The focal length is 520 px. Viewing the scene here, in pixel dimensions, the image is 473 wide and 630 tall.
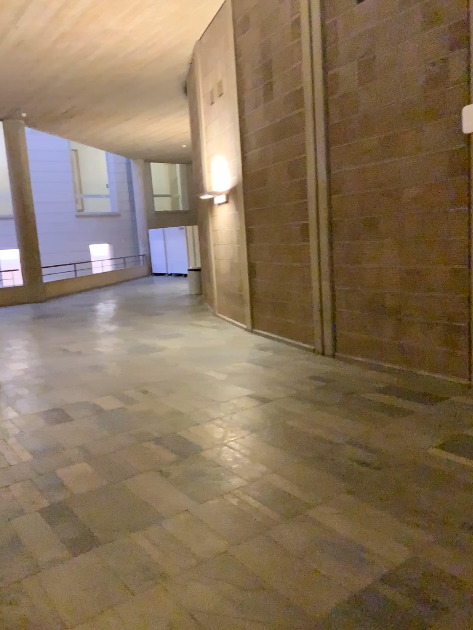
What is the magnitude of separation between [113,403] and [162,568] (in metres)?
2.55

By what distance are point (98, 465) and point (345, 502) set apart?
5.37 ft

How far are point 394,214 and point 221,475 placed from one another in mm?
3057

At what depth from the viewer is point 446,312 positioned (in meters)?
4.70

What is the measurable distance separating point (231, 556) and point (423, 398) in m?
2.52

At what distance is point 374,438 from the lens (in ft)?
11.9

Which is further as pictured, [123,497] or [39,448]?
[39,448]

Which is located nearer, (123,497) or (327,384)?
(123,497)

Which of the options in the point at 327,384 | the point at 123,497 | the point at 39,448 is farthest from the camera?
the point at 327,384

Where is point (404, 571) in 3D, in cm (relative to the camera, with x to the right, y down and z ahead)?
(72, 113, 224)

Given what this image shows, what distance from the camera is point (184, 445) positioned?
12.3ft

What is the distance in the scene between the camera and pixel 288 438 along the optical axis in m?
3.74

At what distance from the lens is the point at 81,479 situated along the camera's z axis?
10.8 feet

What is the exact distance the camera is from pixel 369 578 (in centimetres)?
221

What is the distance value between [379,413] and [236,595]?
88.9 inches

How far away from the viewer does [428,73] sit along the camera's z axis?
178 inches

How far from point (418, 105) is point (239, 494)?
12.1ft

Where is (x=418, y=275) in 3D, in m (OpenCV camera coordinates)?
(1.71, -0.30, 4.88)

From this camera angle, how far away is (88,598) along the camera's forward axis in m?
2.20

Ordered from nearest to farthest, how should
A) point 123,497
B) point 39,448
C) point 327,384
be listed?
point 123,497 < point 39,448 < point 327,384

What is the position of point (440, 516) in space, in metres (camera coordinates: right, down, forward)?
(1.03, 1.05, 2.63)

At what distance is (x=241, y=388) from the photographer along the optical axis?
4.98m
